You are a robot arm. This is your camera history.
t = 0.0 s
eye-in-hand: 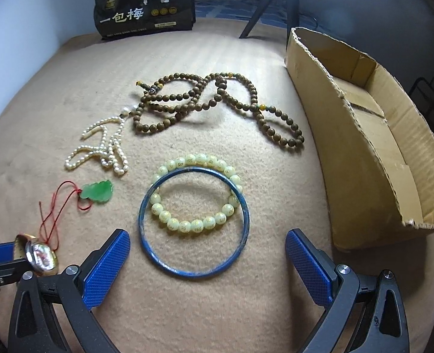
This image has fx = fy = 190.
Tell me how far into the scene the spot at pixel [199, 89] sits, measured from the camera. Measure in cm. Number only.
17.5

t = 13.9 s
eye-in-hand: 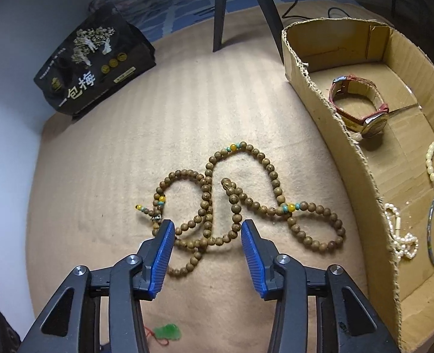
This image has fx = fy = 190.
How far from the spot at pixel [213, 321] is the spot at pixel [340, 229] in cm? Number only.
12.2

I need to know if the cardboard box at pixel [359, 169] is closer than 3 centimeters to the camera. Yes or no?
no

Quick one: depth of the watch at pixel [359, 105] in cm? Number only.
12.7

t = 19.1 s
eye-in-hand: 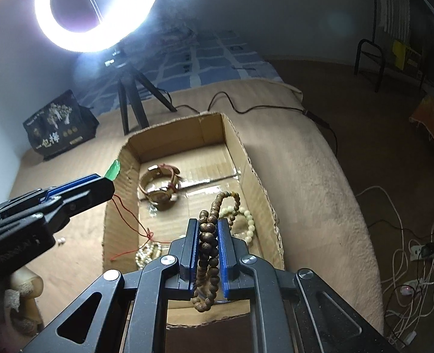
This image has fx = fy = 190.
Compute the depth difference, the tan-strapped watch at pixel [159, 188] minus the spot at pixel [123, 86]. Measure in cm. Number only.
-5.3

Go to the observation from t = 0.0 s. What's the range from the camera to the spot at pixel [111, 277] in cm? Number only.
7.6

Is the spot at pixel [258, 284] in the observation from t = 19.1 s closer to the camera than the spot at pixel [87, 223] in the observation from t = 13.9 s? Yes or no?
yes

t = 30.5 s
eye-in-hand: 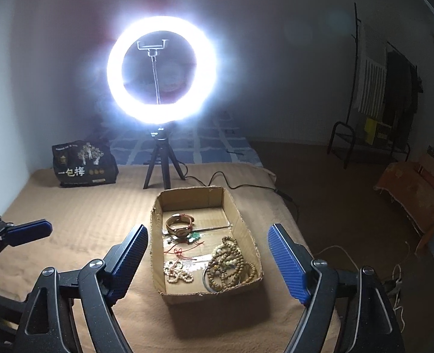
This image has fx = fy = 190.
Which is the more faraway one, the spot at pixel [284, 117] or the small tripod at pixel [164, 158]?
spot at pixel [284, 117]

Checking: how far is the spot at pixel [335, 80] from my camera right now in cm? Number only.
148.1

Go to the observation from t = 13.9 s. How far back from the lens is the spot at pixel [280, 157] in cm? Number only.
14.8

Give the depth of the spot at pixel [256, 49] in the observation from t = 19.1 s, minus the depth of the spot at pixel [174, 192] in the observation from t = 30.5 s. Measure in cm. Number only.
83.5

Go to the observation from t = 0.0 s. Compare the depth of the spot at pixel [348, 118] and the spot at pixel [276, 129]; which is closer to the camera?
spot at pixel [348, 118]

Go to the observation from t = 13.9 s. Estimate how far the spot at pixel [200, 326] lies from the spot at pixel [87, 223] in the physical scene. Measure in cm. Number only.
19.1

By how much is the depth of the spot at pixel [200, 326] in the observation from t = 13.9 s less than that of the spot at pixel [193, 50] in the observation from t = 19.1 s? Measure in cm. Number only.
66.0

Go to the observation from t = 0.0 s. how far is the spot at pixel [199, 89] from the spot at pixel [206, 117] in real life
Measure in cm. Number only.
4.0

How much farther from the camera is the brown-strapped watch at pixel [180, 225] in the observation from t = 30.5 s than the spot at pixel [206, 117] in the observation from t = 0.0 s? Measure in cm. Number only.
25.1

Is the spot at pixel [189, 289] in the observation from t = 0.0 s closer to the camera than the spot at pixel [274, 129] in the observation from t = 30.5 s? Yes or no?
yes

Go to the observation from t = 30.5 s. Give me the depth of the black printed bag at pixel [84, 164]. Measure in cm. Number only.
49.3

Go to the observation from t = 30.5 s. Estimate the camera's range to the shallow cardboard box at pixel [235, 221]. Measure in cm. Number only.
39.4

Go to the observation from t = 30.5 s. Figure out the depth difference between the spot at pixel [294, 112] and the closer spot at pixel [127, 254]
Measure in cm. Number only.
161.5

